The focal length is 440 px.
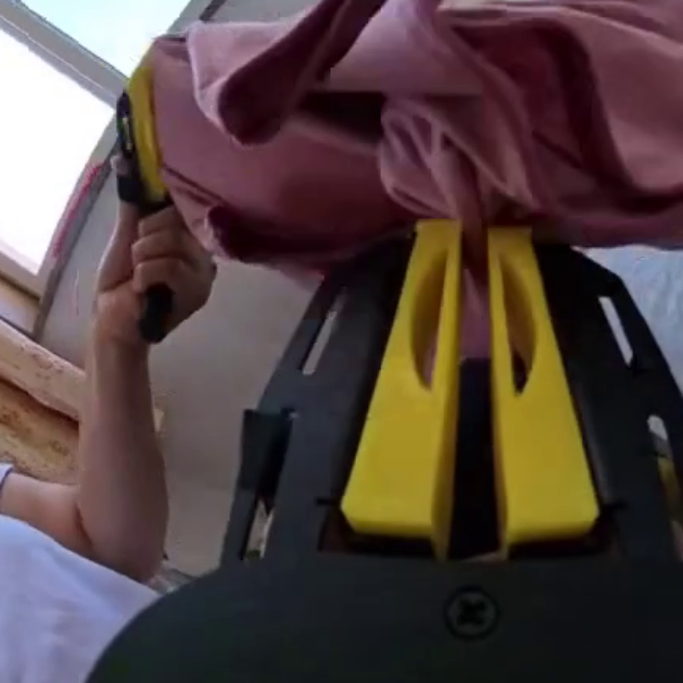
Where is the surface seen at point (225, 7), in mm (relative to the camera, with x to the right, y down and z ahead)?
(-370, -843, 973)

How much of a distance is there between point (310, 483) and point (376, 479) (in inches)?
0.42

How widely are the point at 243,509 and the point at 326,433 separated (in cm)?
2.0

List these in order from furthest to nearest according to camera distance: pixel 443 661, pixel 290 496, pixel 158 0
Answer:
pixel 158 0 → pixel 290 496 → pixel 443 661

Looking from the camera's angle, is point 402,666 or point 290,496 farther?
point 290,496

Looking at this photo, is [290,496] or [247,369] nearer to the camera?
[290,496]

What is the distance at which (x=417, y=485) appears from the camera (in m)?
0.07

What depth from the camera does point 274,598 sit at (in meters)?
0.06

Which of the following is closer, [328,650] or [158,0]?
[328,650]

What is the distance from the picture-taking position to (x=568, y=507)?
0.06m

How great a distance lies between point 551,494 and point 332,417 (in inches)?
1.53

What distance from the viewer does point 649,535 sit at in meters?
0.05

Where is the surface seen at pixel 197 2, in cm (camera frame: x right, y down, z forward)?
(-52.1, -98.7, 111.4)

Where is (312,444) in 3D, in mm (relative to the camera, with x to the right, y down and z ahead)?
(-5, 17, 77)

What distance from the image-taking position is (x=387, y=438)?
0.07 metres

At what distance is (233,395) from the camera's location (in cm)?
148.5

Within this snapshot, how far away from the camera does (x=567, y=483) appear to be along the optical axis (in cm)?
6.0

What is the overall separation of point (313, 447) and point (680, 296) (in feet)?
0.75

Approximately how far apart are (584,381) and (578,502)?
23 millimetres

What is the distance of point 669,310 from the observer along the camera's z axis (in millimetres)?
202

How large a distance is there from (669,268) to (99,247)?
4.411ft

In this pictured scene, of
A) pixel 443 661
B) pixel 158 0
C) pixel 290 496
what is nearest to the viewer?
pixel 443 661

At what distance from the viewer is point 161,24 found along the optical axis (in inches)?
45.84
